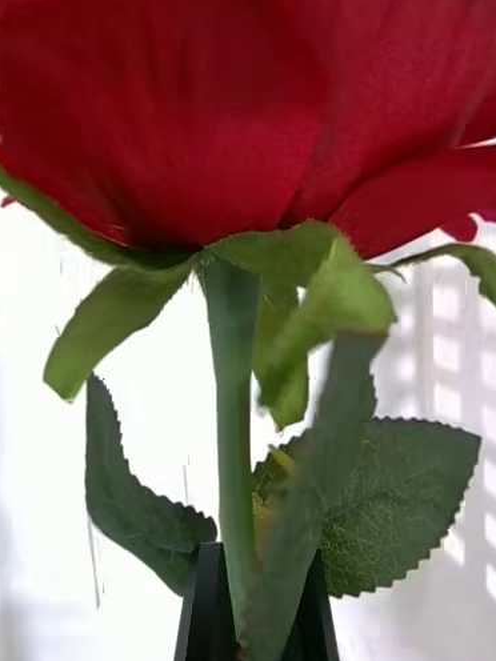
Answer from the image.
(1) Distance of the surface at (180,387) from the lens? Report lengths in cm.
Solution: About 27.1 cm from the camera.
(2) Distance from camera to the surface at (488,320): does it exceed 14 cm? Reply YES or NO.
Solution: YES
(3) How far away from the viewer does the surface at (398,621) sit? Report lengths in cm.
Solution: 30.1 cm from the camera.
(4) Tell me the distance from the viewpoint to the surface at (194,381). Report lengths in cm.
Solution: About 27.1 cm from the camera.
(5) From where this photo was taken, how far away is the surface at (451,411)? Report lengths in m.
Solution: About 0.263 m.
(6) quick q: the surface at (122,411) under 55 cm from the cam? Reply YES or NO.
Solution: YES
